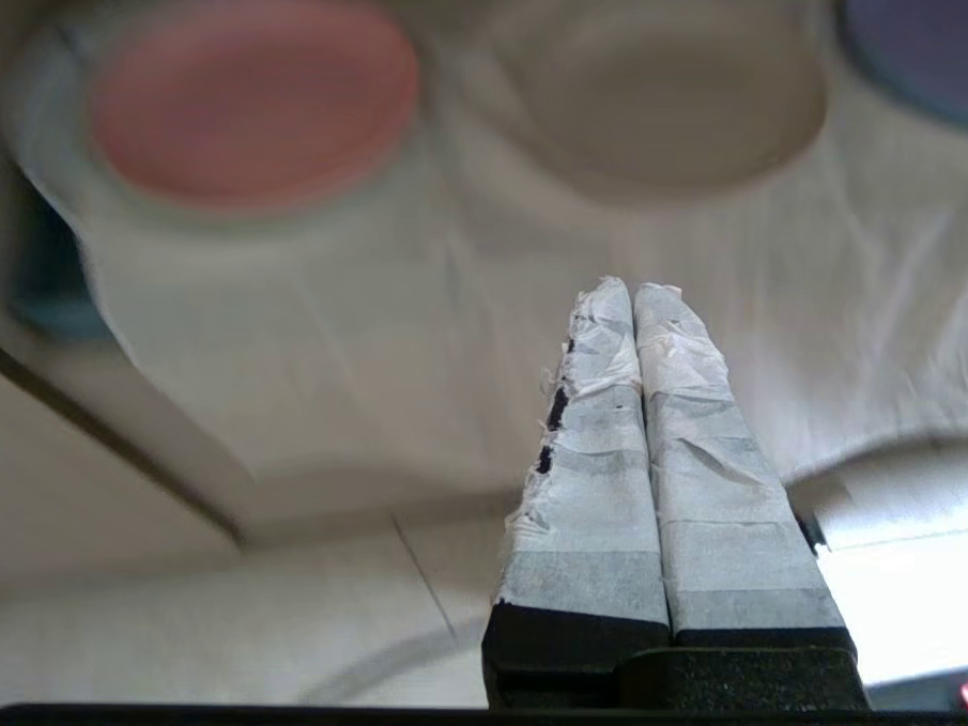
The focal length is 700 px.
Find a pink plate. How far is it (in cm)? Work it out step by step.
Position in the image: (256, 88)
Edges: (90, 99), (415, 99)
Span in pixels = 415 − 90 = 325 px
True span ≈ 19.4 cm
Distance = focal length × true span ÷ span in pixels = 700 × 19.4 ÷ 325 = 41.8 cm
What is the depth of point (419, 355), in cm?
45.8
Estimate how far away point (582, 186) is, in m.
0.44
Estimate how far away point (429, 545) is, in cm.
77.7
